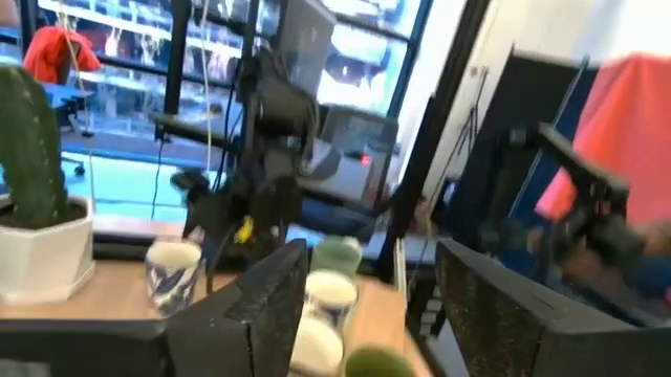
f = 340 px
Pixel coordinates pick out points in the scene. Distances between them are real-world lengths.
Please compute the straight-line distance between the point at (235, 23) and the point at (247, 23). around 1.7 in
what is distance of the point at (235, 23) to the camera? around 46.5 in
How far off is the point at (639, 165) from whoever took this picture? around 79.5 in
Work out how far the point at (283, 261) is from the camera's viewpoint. around 3.4 in
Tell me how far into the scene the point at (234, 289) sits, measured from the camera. around 2.8 in
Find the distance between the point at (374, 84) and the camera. around 145.7 in
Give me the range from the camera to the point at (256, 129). around 16.9 in
